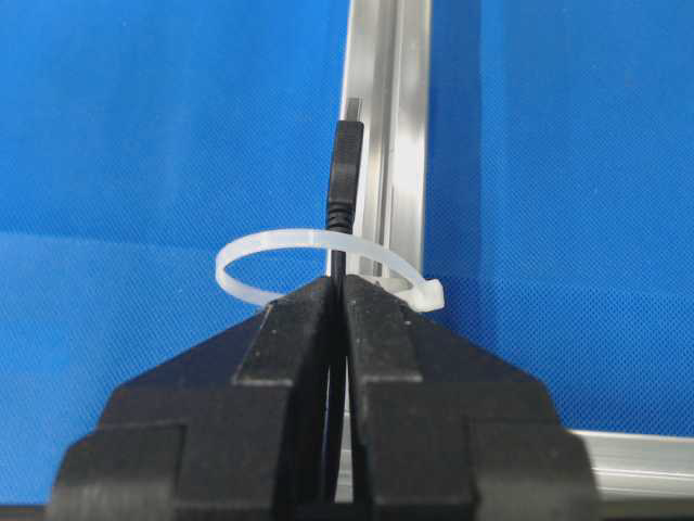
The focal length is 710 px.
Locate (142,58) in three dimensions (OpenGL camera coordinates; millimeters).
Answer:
(-80, 85, -281)

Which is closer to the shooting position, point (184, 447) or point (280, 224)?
point (184, 447)

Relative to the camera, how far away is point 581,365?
0.747ft

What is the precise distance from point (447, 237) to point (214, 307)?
0.08 metres

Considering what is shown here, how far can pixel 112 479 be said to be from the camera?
0.218 feet

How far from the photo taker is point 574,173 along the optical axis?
0.26 m

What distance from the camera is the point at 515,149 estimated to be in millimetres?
263

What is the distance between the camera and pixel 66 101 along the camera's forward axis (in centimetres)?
27.2

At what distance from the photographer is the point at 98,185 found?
257mm

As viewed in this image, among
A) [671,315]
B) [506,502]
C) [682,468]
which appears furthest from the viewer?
[671,315]

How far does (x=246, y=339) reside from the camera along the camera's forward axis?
0.340 feet

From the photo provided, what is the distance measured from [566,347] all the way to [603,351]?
12 mm

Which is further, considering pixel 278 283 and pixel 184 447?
pixel 278 283

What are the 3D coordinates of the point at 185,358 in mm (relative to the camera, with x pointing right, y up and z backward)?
(-21, -12, -93)

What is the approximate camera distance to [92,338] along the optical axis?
23.2 centimetres

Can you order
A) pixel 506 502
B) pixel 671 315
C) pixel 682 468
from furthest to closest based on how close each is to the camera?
pixel 671 315 → pixel 682 468 → pixel 506 502

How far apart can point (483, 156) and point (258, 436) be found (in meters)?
0.21

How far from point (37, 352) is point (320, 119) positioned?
0.13m

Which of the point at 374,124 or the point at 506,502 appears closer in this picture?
the point at 506,502

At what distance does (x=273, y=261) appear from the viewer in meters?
0.24

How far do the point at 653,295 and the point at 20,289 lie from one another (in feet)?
0.70

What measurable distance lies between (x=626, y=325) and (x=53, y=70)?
23.5 cm

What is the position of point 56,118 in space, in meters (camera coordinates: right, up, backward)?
(-0.109, 0.058, -0.269)
